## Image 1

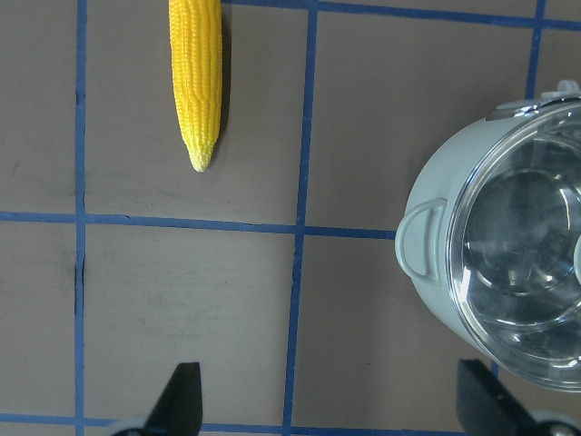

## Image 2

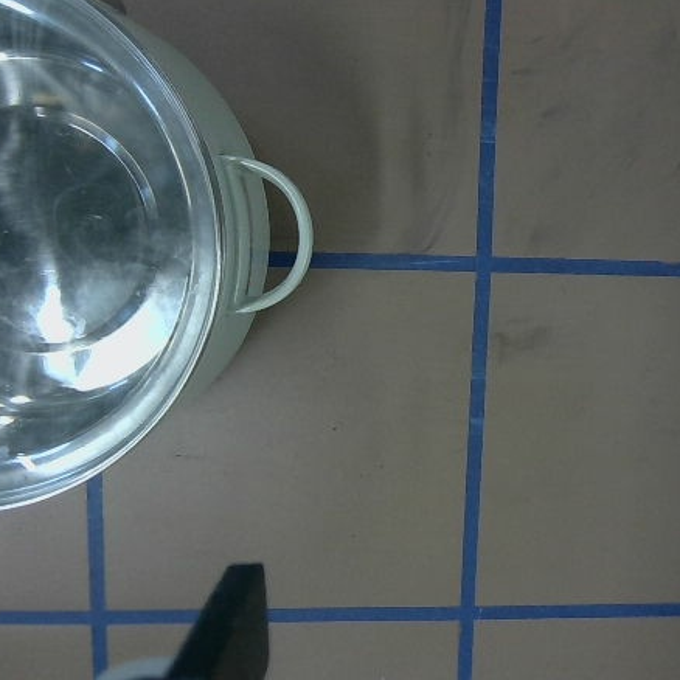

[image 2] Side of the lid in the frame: left.
